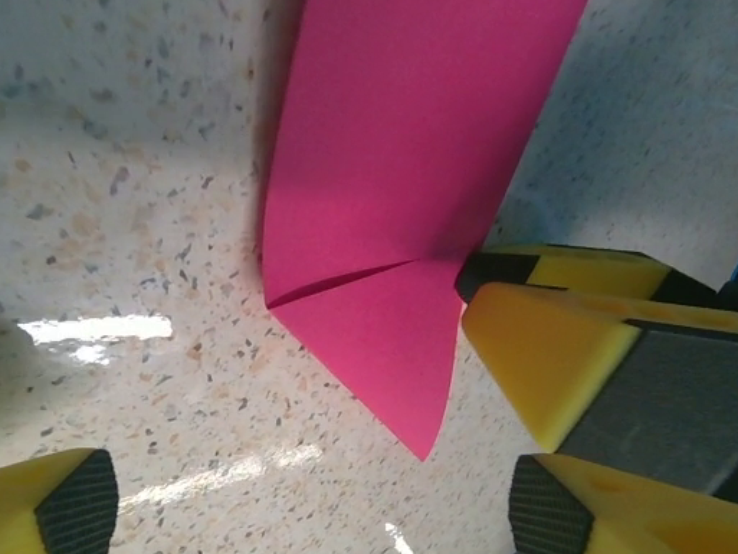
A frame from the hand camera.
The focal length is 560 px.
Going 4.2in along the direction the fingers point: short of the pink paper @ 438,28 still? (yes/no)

No

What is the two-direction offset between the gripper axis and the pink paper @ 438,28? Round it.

3cm to the right, 6cm up

